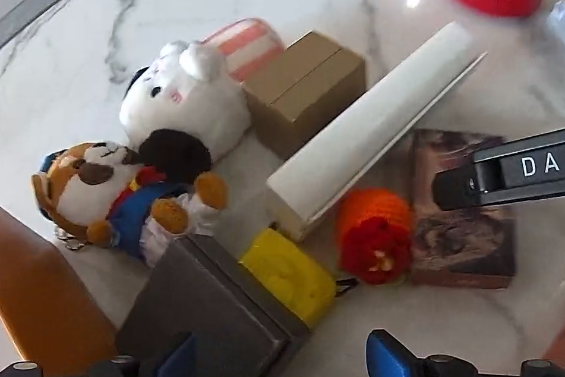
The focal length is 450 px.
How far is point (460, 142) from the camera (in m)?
0.25
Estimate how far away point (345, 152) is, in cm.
23.6
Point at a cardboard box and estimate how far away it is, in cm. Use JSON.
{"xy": [300, 90], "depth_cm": 24.9}
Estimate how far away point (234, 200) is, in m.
0.29
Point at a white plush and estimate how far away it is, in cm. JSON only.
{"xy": [188, 93], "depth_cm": 25.3}
